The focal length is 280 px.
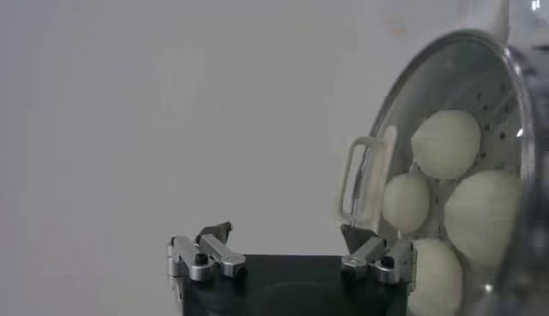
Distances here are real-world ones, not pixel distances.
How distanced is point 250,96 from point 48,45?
1.521 ft

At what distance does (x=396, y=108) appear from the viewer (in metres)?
0.36

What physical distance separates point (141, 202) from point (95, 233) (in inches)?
4.88

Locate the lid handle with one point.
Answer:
(369, 185)

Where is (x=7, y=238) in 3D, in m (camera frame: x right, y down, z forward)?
(-0.596, 0.168, 0.627)

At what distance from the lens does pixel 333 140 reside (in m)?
0.62

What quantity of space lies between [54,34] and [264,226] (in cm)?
63.1

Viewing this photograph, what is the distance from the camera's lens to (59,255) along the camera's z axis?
2.052 feet

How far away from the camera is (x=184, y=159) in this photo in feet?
2.08

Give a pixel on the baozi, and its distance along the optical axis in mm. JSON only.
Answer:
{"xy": [446, 142], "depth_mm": 299}

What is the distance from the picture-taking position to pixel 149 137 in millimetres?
631

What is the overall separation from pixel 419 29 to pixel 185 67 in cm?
52.9

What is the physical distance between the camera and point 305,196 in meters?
0.62

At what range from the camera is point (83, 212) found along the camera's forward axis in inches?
24.70

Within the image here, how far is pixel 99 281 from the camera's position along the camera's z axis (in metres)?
0.63

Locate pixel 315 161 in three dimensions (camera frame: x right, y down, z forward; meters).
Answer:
(0.090, -0.004, 0.626)
